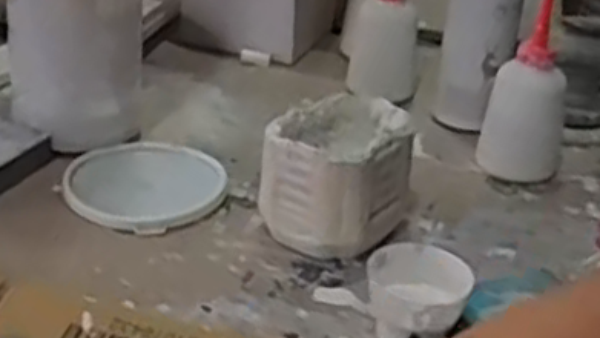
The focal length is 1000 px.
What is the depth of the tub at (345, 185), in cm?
72.9
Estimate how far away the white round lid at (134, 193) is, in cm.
77.7
